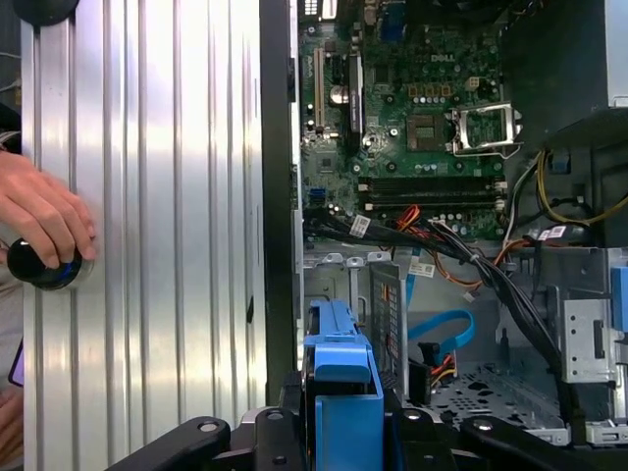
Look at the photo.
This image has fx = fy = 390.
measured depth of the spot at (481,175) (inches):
16.8
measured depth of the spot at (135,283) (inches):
17.4
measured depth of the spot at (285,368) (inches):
10.5
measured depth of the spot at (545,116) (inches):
14.4
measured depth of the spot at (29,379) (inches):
17.2
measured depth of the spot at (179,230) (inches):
17.6
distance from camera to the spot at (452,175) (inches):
16.9
